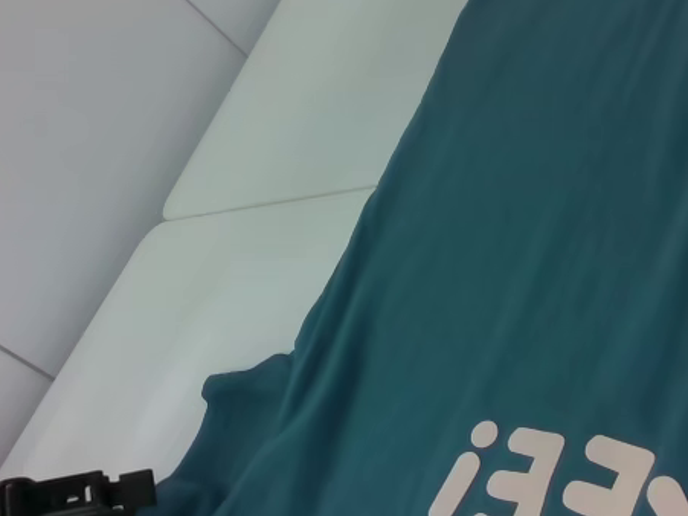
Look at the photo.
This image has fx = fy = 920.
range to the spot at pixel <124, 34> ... 34 inches.
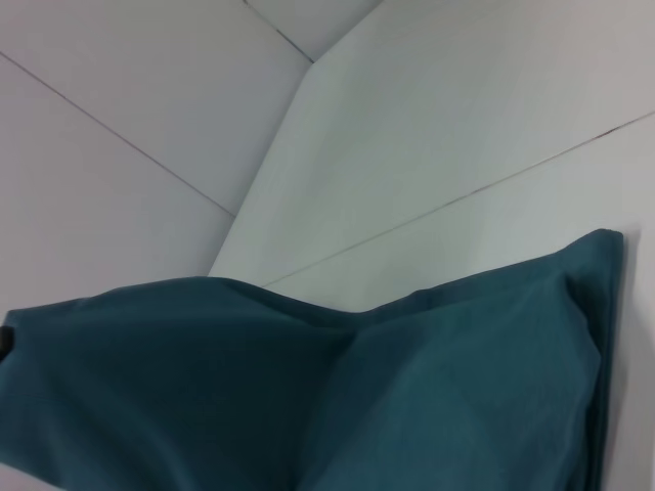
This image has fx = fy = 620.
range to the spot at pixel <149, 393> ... 16 inches.
